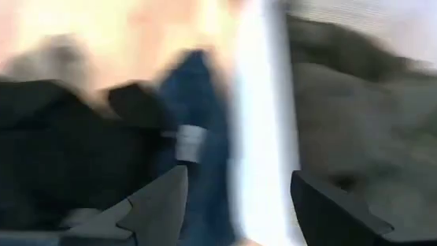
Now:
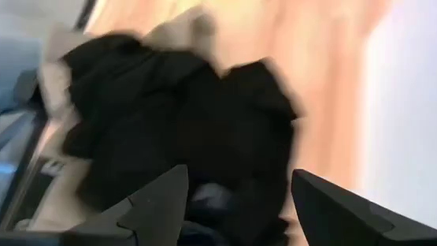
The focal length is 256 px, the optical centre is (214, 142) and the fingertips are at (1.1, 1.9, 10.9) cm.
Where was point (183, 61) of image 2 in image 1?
[40, 90]
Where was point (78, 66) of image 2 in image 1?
out of view
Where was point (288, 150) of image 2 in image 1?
[154, 164]
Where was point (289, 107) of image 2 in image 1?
[159, 121]
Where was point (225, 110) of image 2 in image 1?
[95, 135]
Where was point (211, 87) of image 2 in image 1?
[77, 114]
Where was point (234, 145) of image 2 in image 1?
[106, 167]
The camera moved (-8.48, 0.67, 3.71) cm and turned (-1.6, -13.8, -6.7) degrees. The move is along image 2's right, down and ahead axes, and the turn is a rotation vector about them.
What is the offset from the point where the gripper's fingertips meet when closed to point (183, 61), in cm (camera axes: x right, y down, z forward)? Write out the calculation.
In image 1: (40, 90)
Lens distortion: small
Without the rotation = (40, 90) rotated by (1.6, 13.8, 6.7) degrees = (124, 75)
Disparity in x = 124 - 183 = -59 px
Pixels from centre = 124 - 214 = -90 px
Depth = (focal length · move right - pixels from centre · move ahead) / disparity = (256 · (-8.48) - (-90) · 3.71) / (-59) = (-2170.88 - (-333.9)) / (-59) = -1836.98 / (-59) = 31.1 cm
Right of the camera = (x - centre x) · depth / focal length = (183 - 214) · 31.1 / 256 = -3.8 cm
Down from the camera = (y - centre y) · depth / focal length = (61 - 142) · 31.1 / 256 = -9.8 cm
Offset = (right, down, depth) - fingertips = (-3.8, -9.8, 31.1) - (1.1, 1.9, 10.9) = (-4.9, -11.7, 20.2) cm
Would closing now pinch that exact spot? no
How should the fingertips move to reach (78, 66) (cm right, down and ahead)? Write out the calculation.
In image 1: out of view, so can't triangulate
Depth by eye ≈ 27.5 cm
Right of the camera ≈ -14.8 cm
Down from the camera ≈ -8.3 cm
Offset = (right, down, depth) - fingertips = (-14.8, -8.3, 27.5) - (1.1, 1.9, 10.9) = (-15.9, -10.2, 16.6) cm
Would closing now pinch that exact spot? no
